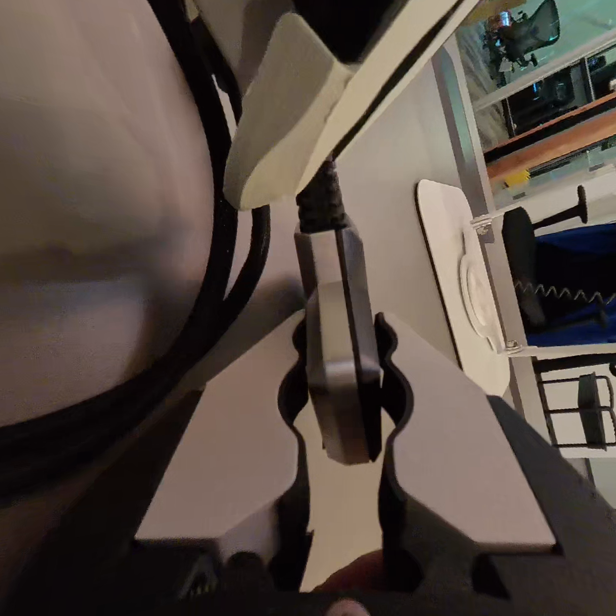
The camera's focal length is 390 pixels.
Q1. Which is closer to the camera if you compare the surface at column 332, row 377 and the surface at column 548, row 251?
A1. The surface at column 332, row 377

Q2. How far away does the surface at column 426, row 415 sit from the point where this was shot? A rough figure will do.
A2. 3 inches

Q3. From the camera's point of view, is the surface at column 482, row 415 more than 8 inches away?
A3. No

Q4. From this vantage point, how far off is the surface at column 343, row 407? A rough figure will do.
A4. 4 inches

Q5. Distance of the surface at column 343, row 407 relative to the surface at column 548, row 251? A rough figure will do.
A5. 89 inches

Q6. How far into the scene is the surface at column 464, row 1, counting from the camera? A rough figure will do.
A6. 4 inches

Q7. In this picture, how far from the camera is the surface at column 37, row 191? A rough figure will do.
A7. 4 inches

